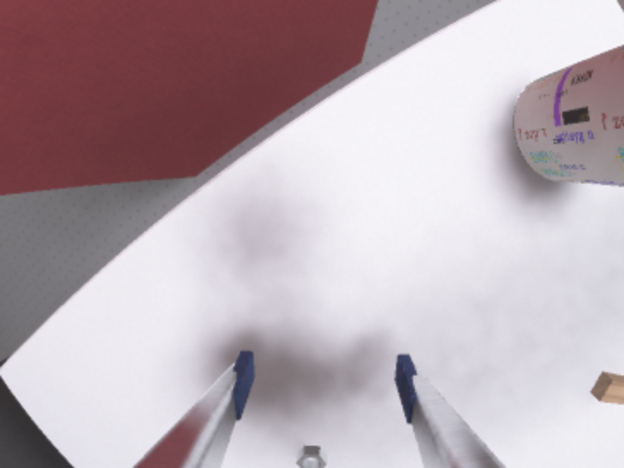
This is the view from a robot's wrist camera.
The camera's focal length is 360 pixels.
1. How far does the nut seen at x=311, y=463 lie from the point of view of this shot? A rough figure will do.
0.23 metres
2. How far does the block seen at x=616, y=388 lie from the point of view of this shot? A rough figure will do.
0.20 metres
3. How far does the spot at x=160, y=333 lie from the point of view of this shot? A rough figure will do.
0.22 metres
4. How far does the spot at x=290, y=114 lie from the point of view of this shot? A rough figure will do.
1.09 metres
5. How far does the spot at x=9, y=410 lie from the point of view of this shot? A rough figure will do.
0.26 metres
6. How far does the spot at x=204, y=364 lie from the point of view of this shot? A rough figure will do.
0.22 metres
